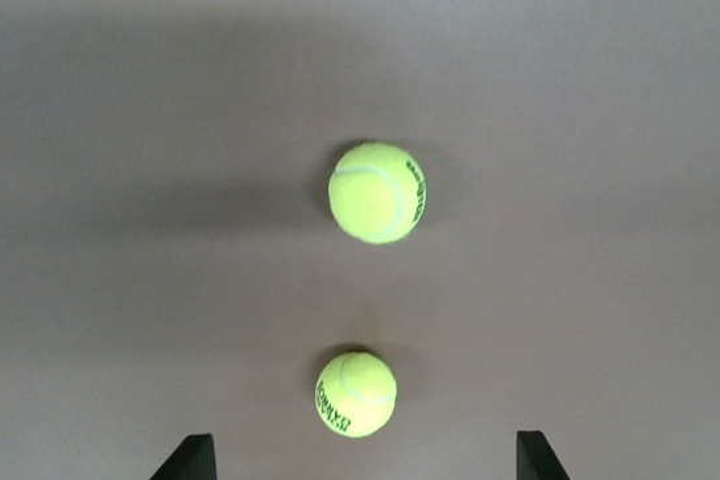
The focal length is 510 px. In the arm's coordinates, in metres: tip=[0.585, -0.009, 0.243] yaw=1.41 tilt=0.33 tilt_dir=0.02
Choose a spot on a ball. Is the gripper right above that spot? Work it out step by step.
Ball: at (377, 183)
Where the gripper would land: (362, 224)
Error right in the image: about 0.011 m
Error up in the image: about 0.027 m
Image right, in the arm's axes = (cos(yaw), sin(yaw)) = (cos(1.41), sin(1.41)) = (0.160, 0.987)
Image up, in the arm's axes = (-sin(yaw), cos(yaw)) = (-0.987, 0.160)
Move = error right * image right + error up * image up = 0.011 * (0.160, 0.987) + 0.027 * (-0.987, 0.160) = (-0.025, 0.015) m
New position = tip + move = (0.585, -0.009) + (-0.025, 0.015) = (0.560, 0.006) m
Distance to move = sqrt((-0.025)^2 + 0.015^2) = 0.029 m
Lined up (within 0.02 m)? 0.029 >= 0.02, so no
